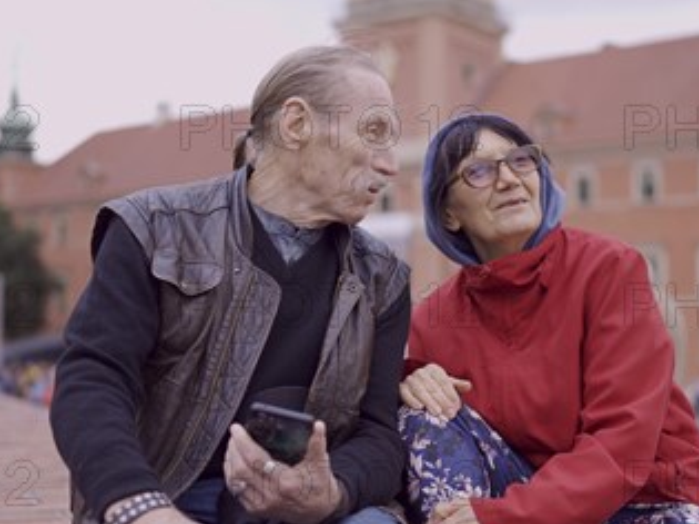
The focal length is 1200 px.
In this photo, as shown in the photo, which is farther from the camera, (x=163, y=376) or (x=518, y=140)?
(x=518, y=140)

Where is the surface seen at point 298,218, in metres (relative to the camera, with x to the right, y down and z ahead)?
(-0.11, -0.09, 2.56)

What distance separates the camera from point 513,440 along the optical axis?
275 cm

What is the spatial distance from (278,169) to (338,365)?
1.48 ft

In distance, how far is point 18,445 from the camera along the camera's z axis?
7.07 m

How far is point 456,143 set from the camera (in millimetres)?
2892

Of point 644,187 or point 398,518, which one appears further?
point 644,187

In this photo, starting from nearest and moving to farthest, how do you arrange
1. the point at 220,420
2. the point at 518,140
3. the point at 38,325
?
1. the point at 220,420
2. the point at 518,140
3. the point at 38,325

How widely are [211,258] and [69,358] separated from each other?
35 cm

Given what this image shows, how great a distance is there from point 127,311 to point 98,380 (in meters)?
0.16

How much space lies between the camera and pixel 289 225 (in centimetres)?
256

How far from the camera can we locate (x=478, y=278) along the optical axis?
9.26 feet

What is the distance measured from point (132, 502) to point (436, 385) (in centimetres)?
87

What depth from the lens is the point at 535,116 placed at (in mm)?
46991

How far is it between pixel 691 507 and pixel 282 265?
1030 millimetres

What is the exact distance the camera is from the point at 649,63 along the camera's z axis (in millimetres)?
46345

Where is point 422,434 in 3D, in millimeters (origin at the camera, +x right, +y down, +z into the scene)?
(160, 376, 2609)

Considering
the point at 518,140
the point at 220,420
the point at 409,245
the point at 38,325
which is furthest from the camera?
the point at 38,325

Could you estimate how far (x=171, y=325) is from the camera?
92.8 inches

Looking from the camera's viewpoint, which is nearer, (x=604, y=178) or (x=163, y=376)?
(x=163, y=376)

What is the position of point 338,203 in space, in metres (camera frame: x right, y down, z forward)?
(-0.02, -0.12, 2.53)

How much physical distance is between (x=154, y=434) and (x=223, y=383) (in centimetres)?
17

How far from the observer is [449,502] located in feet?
8.07
